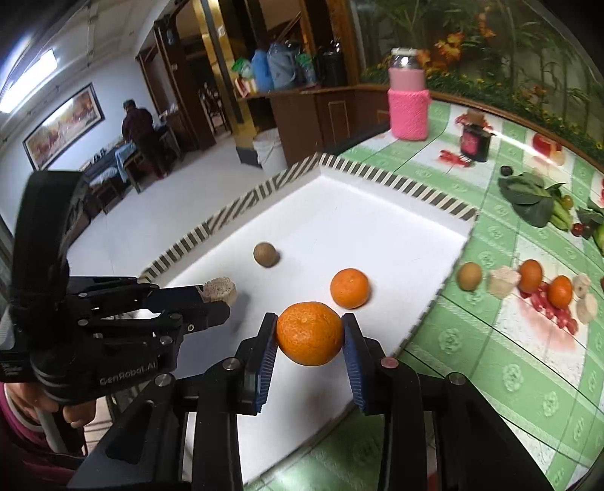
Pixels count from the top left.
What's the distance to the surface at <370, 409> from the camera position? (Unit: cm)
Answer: 6 centimetres
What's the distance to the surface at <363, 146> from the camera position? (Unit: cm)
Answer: 37 centimetres
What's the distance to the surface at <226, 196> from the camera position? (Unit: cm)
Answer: 188 centimetres
